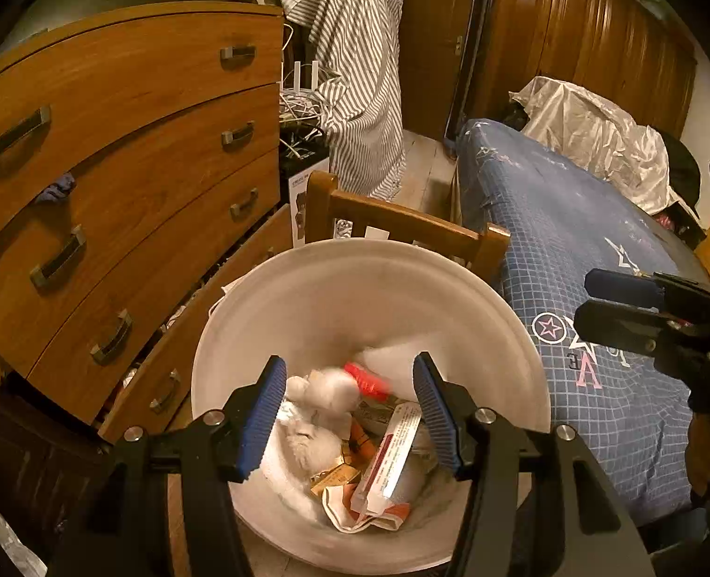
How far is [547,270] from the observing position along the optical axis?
318 mm

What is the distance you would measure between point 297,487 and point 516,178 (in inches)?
26.73

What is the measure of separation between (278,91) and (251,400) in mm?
758

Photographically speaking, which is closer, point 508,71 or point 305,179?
point 305,179

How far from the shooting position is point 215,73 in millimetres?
383

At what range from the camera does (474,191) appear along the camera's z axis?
0.53 m

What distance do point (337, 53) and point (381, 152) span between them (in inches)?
20.55

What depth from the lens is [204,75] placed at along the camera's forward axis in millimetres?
360

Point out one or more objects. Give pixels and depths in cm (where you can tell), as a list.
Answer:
- bed [582, 264]: 36.0 cm
- white bucket [301, 311]

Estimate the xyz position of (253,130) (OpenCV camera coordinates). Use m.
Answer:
(-0.239, -0.375, 0.576)

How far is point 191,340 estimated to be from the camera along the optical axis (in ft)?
1.96

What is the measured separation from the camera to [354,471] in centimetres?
23.4

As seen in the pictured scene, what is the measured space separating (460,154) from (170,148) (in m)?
0.80

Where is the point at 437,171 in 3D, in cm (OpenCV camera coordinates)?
(53.9, -76.3, 171.1)

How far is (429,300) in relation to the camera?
0.26m

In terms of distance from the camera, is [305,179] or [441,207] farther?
[441,207]

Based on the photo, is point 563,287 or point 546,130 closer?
point 563,287

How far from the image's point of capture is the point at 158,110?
0.31 metres
